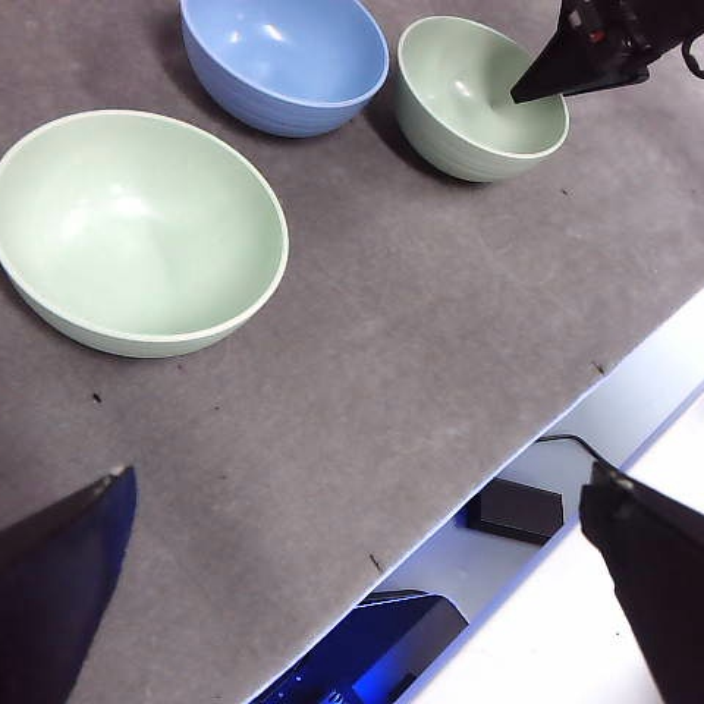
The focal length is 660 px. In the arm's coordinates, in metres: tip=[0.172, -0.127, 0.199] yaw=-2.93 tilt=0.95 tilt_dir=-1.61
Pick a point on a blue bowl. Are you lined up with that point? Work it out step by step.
Blue bowl: at (291, 66)
Going straight down, the gripper lands at: (217, 639)
Offset right in the image ≈ 0.010 m
Offset up in the image ≈ 0.390 m
Image right, in the arm's axes = (cos(yaw), sin(yaw)) = (cos(-2.93), sin(-2.93)) = (-0.978, -0.210)
Image up, in the arm's axes = (-sin(yaw), cos(yaw)) = (0.210, -0.978)
Move = offset right × image right + offset up × image up = 0.010 × (-0.978, -0.210) + 0.390 × (0.210, -0.978) = (0.072, -0.384) m
Target = tip + move = (0.172, -0.127) + (0.072, -0.384) = (0.244, -0.511) m
Length of the move = √(0.072² + (-0.384)²) = 0.391 m
Lined up (within 0.02 m)? 0.391 ≥ 0.02, so no
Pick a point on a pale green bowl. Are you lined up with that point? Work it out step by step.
Pale green bowl: at (138, 233)
Going straight down, the gripper lands at: (217, 639)
Offset right in the image ≈ -0.068 m
Offset up in the image ≈ 0.205 m
Image right, in the arm's axes = (cos(yaw), sin(yaw)) = (cos(-2.93), sin(-2.93)) = (-0.978, -0.210)
Image up, in the arm's axes = (-sin(yaw), cos(yaw)) = (0.210, -0.978)
Move = offset right × image right + offset up × image up = -0.068 × (-0.978, -0.210) + 0.205 × (0.210, -0.978) = (0.110, -0.186) m
Target = tip + move = (0.172, -0.127) + (0.110, -0.186) = (0.282, -0.313) m
Length of the move = √(0.110² + (-0.186)²) = 0.216 m
Lined up (within 0.02 m)? 0.216 ≥ 0.02, so no
